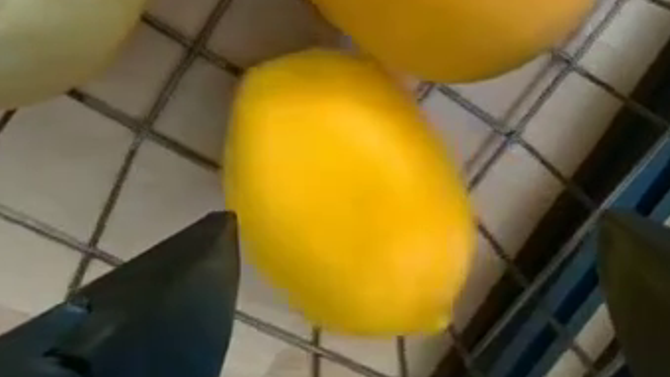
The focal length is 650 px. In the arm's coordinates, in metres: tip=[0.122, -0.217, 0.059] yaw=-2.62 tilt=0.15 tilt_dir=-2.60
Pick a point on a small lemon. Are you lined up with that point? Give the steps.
Small lemon: pixel (350, 190)
Spot straight below the gripper: (390, 199)
Offset right in the image ≈ -0.007 m
Offset up in the image ≈ 0.002 m
Image right, in the arm's axes = (cos(yaw), sin(yaw)) = (cos(-2.62), sin(-2.62)) = (-0.867, -0.498)
Image up, in the arm's axes = (-sin(yaw), cos(yaw)) = (0.498, -0.867)
Move = offset right × image right + offset up × image up = -0.007 × (-0.867, -0.498) + 0.002 × (0.498, -0.867) = (0.007, 0.002) m
Goal = tip + move = (0.122, -0.217) + (0.007, 0.002) = (0.129, -0.215) m
Length of the move = √(0.007² + 0.002²) = 0.007 m
Lined up (within 0.02 m)? 0.007 < 0.02, so yes
